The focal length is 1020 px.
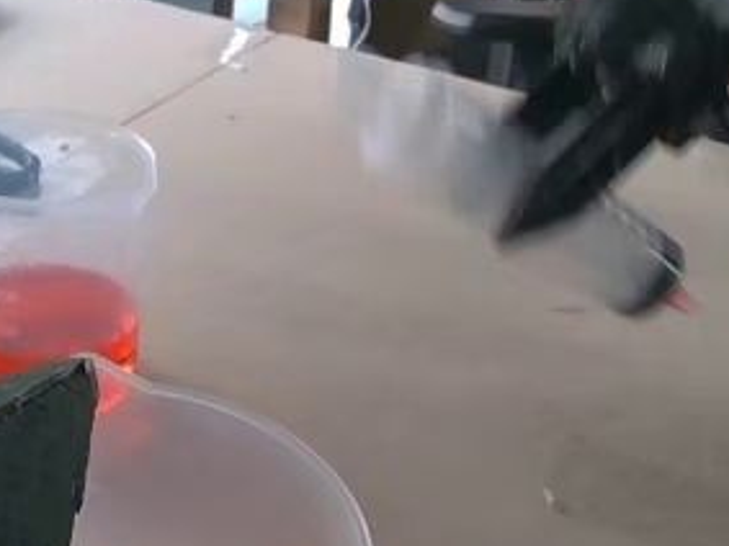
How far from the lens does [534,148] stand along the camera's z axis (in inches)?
14.30

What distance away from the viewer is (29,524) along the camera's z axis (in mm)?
80

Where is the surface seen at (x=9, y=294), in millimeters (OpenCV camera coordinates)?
(-117, 7, 334)

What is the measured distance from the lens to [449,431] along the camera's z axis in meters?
0.364

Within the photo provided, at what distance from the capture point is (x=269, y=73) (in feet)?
2.387

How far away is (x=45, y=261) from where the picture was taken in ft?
1.100

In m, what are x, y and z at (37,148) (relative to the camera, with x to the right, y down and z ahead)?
(-0.117, -0.044, 0.369)

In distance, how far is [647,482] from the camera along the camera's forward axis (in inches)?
14.14

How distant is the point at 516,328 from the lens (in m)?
0.439

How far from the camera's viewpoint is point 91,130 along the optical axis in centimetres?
37.7

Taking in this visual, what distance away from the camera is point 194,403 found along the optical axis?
0.721 ft

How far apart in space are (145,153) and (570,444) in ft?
0.608

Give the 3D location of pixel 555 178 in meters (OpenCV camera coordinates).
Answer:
(0.065, -0.032, 0.356)

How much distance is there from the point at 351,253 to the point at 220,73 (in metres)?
0.282
